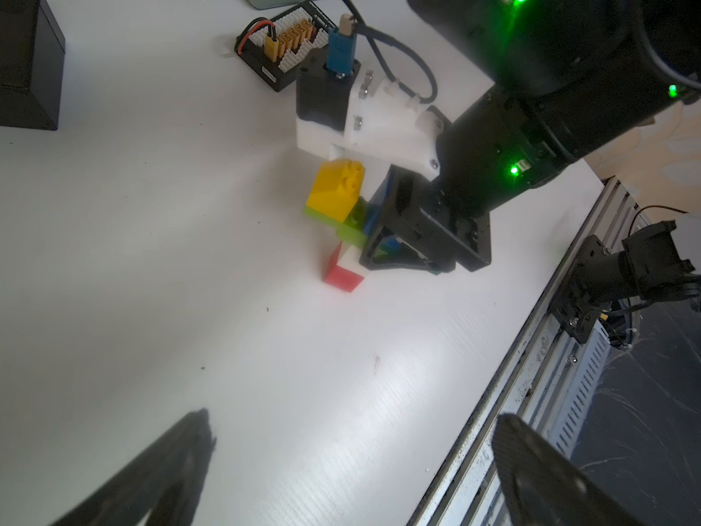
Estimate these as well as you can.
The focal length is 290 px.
approach-axis distance from the jaw tips to the yellow block @ (335, 193)	15.5 centimeters
left-right and up-down from the tool axis to the yellow block @ (335, 193)	1.3 centimeters to the left, then 3.0 centimeters up
